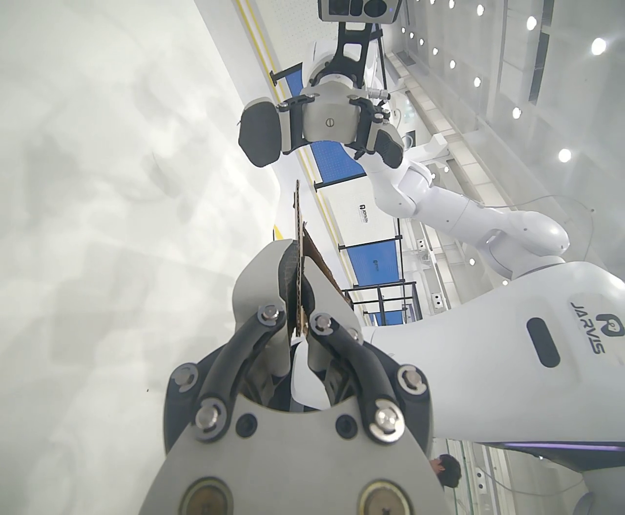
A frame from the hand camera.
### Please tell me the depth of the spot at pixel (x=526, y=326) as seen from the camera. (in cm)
32.0

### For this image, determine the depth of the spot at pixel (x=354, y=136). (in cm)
24.0

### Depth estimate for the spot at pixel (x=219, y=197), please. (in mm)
403

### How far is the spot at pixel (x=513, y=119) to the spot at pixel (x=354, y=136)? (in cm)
562.0

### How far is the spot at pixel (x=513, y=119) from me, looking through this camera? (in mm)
3763

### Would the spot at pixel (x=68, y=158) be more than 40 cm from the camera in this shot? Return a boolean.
False

